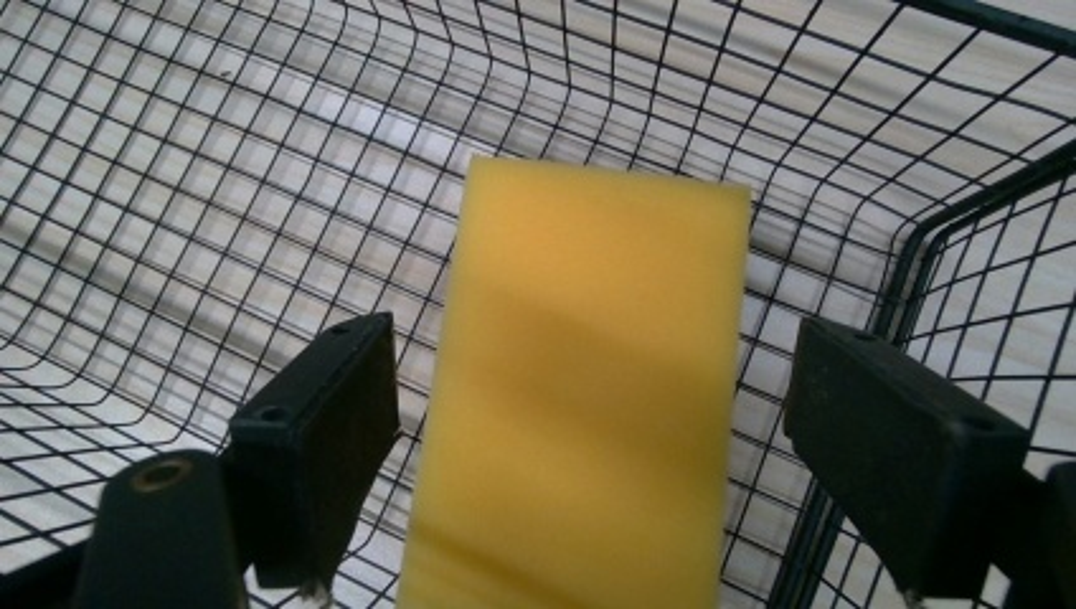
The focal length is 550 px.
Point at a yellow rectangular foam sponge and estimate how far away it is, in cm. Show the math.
Pixel: (569, 493)
Edge pixels: (435, 381), (728, 406)
Apparent span = sqrt((728 - 435)**2 + (406 - 381)**2) = 294 px
True span ~ 6.5 cm
Distance = focal length * true span / apparent span = 550 * 6.5 / 294 = 12.2 cm
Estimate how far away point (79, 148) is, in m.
0.181
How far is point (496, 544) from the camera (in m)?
0.118
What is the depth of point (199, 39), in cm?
18.4
